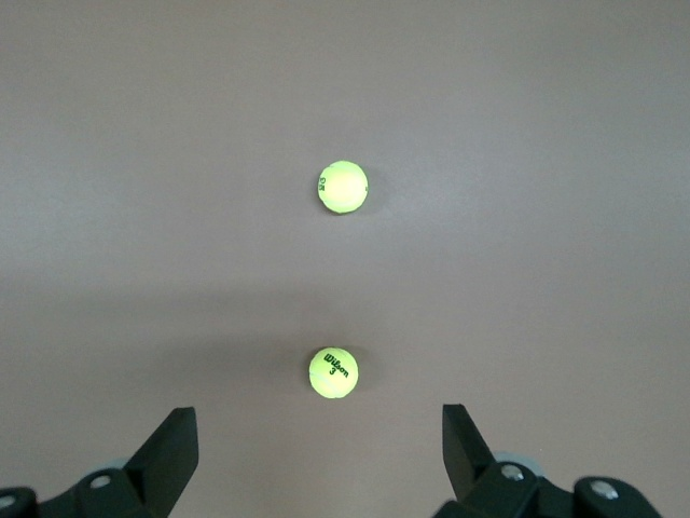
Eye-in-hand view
depth of the surface at (623, 256)	60 centimetres
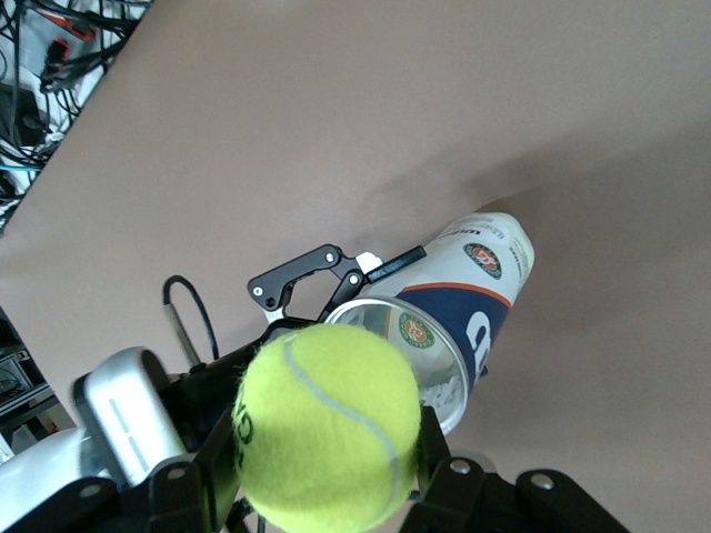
depth of the surface at (398, 402)	13 centimetres
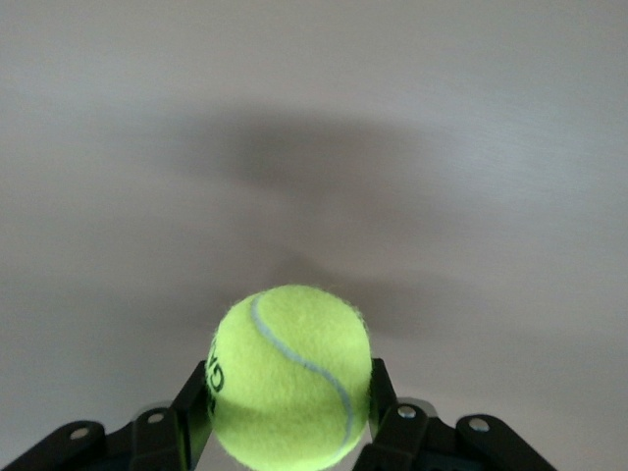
depth of the surface at (514, 220)	19 centimetres
